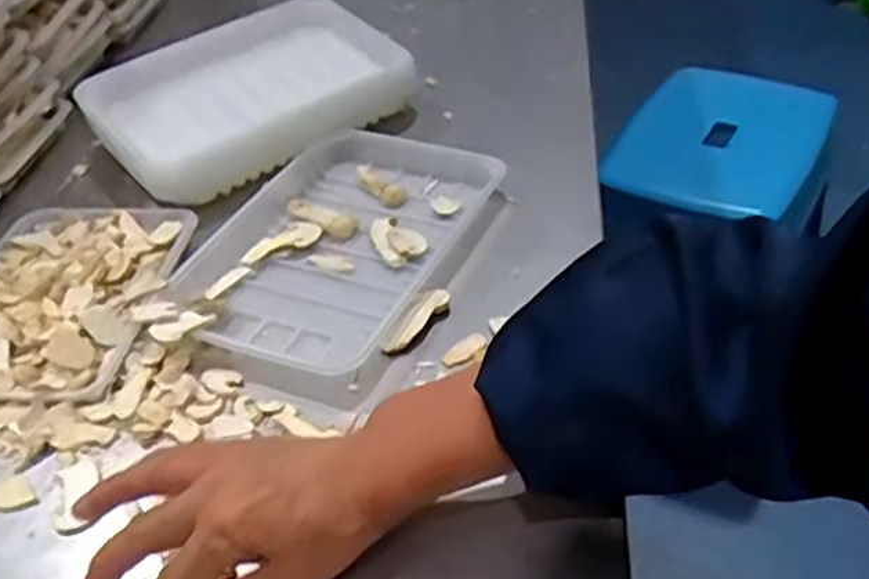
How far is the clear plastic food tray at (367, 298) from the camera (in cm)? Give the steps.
Endpoints: (170, 291), (505, 166)
Physical size ≈ 25.4 cm
Apparent size = sqrt((505 - 170)^2 + (291 - 166)^2) = 358 px
Focal length ≈ 800 px
Distance from the camera = focal length * physical size / apparent size = 800 * 25.4 / 358 = 56.8 cm
